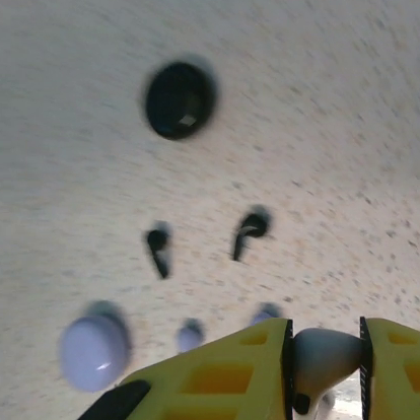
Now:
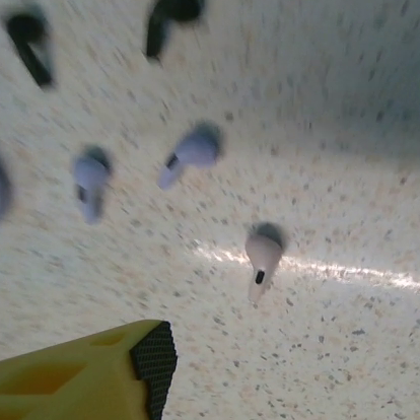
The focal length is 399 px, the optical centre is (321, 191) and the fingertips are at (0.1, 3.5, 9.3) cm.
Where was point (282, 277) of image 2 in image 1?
out of view
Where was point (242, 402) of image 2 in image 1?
out of view
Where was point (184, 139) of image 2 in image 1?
[256, 316]
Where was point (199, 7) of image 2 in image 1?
[267, 227]
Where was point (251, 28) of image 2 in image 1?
[301, 240]
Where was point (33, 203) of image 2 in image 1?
[146, 362]
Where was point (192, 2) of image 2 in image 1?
[263, 225]
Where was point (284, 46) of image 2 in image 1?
[326, 251]
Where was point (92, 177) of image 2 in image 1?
[189, 343]
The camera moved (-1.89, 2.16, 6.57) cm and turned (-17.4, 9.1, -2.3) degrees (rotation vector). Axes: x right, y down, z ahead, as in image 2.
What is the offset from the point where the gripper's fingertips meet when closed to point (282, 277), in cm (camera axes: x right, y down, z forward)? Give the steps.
Same point in image 1: out of view, so can't triangulate
Estimated depth: about 17.9 cm
Right of the camera = (x - centre x) * depth / focal length = (282 - 321) * 17.9 / 399 = -1.7 cm
Down from the camera = (y - centre y) * depth / focal length = (277 - 191) * 17.9 / 399 = 3.9 cm
Offset = (right, down, depth) - fingertips = (-1.7, 3.9, 17.9) - (0.1, 3.5, 9.3) = (-1.8, 0.4, 8.6) cm
If I closed now, would that point be between the fingertips? no
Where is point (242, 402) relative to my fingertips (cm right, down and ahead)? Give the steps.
Same point in image 1: out of view, so can't triangulate
Estimated depth: about 19.9 cm
Right of the camera = (x - centre x) * depth / focal length = (242 - 321) * 19.9 / 399 = -3.9 cm
Down from the camera = (y - centre y) * depth / focal length = (402 - 191) * 19.9 / 399 = 10.5 cm
Offset = (right, down, depth) - fingertips = (-3.9, 10.5, 19.9) - (0.1, 3.5, 9.3) = (-4.0, 7.0, 10.6) cm
If I closed now, would that point be between the fingertips? no
